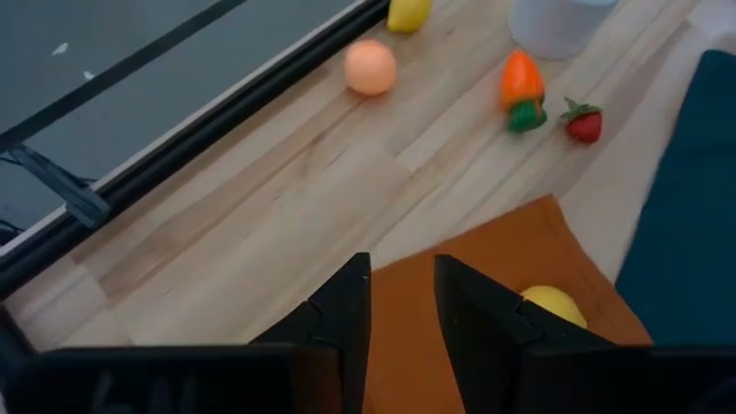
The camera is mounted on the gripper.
**Question:** Would the peach ball have a smaller row number than the lemon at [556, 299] in an image array where row 0 is the top?
**Answer:** Yes

**Question:** To carry something from the strawberry at [583, 116] over to the peach ball, which direction in the camera image does the arm travel, right or left?
**Answer:** Left

**Question:** If someone blew on the lemon from the side facing away from the middle of the photo, which way would it drift in the image, left or right?
**Answer:** Left

**Question:** In a left-right flipped copy of this picture, which side would the strawberry at [583, 116] be on relative to the peach ball, left or right?
**Answer:** Left

**Question:** Is the statement 'the lemon is to the left of the gripper, as the camera sees it' false or true?
**Answer:** False

**Question:** Tearing strips off a print of this image starting at its bottom, which of the strawberry at [583, 116] or the lemon is torn away first?
**Answer:** The lemon

